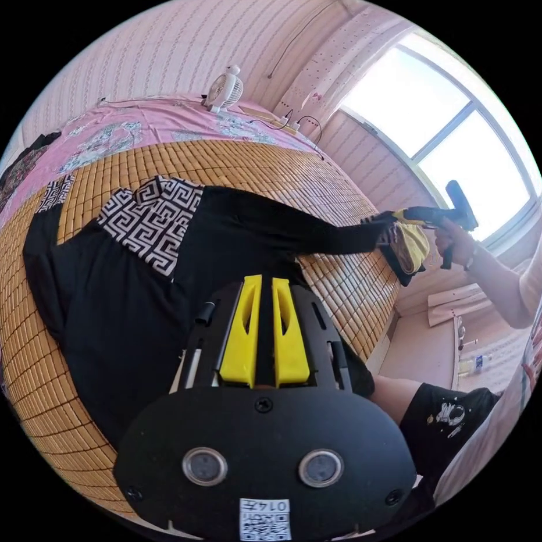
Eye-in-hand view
Query: What depth does the camera see the black long sleeve near column 146, row 294 at? (Unit: centimetres) Just the number.
Result: 19.8
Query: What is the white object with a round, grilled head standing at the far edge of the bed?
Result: It is a small electric fan.
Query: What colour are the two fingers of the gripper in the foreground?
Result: Bright yellow
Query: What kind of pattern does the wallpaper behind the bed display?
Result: Striped
Query: Can you measure the bamboo mat near column 250, row 160 to the black-and-white patterned yoke near column 152, row 216? (Unit: centimetres) Just the number.
Result: 38.3
